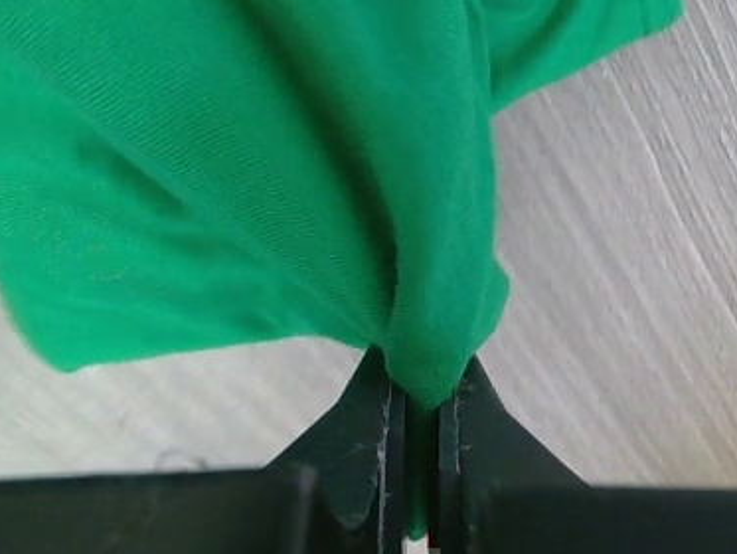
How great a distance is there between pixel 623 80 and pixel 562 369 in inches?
4.40

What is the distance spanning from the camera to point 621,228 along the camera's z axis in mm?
287

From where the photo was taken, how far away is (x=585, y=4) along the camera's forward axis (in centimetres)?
24.7

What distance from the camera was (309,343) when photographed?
0.859 feet

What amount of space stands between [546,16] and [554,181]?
5.7 cm

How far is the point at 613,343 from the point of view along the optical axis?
0.303 metres

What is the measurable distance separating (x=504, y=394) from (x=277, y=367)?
0.090 metres

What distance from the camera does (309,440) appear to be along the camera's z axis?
0.317 feet

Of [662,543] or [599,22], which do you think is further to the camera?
[599,22]

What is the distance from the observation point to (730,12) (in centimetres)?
27.3

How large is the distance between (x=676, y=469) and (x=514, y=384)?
0.339ft

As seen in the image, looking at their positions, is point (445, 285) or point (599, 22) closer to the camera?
point (445, 285)

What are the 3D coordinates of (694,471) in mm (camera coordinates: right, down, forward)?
(149, 89, 340)

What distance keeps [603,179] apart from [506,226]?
1.66 inches

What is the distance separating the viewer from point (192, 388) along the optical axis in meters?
0.255

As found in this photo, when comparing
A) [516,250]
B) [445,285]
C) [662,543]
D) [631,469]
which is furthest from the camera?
[631,469]

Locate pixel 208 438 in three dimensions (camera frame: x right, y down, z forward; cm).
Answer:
(-5.2, 5.3, 26.2)

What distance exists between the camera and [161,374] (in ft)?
0.818

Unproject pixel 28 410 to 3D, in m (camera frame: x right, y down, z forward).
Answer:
(-0.101, 0.040, 0.241)

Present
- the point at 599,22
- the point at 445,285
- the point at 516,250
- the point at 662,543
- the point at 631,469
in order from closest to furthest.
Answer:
the point at 662,543 → the point at 445,285 → the point at 599,22 → the point at 516,250 → the point at 631,469

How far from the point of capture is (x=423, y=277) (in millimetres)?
116

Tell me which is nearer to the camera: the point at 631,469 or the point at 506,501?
the point at 506,501
